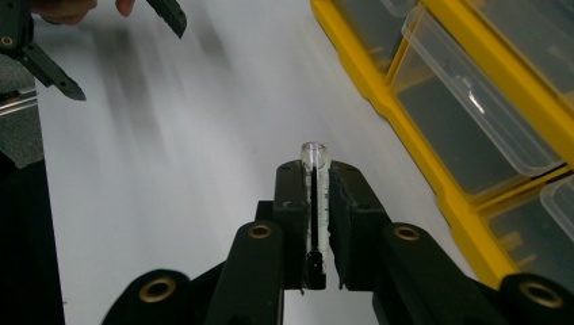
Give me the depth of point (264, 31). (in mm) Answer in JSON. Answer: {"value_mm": 315}
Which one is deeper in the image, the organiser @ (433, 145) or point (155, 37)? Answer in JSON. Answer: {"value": "point (155, 37)"}
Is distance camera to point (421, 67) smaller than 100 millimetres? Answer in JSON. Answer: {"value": false}
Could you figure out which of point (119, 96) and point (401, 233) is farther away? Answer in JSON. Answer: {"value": "point (119, 96)"}
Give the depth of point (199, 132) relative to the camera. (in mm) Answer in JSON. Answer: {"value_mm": 268}
